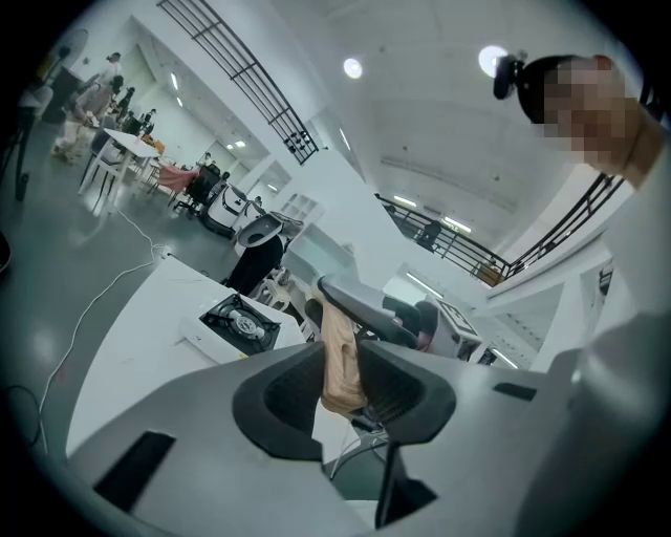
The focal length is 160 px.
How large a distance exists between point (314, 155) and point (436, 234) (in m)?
3.926

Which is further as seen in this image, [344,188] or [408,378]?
[344,188]

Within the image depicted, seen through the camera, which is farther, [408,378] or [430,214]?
[430,214]

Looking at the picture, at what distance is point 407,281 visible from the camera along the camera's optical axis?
161.51 inches

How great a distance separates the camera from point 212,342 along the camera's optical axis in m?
0.297

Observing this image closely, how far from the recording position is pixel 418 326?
0.148 meters

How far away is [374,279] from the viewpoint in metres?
2.242

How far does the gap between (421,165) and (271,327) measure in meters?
5.981

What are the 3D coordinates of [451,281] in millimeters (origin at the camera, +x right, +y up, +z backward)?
(2681, -362, -3310)

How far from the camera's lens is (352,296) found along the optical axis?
139 mm

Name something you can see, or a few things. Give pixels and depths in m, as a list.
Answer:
- wooden handle [338, 337]: 0.101 m

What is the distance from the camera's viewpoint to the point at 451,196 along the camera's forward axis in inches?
179.12

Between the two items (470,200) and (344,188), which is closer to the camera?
(344,188)

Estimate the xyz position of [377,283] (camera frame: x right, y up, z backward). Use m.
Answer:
(0.557, -0.246, -2.211)

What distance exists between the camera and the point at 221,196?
264.6 centimetres

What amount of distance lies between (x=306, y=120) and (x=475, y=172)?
192.70 inches

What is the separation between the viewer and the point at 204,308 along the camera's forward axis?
424 millimetres

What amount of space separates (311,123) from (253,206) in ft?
10.058
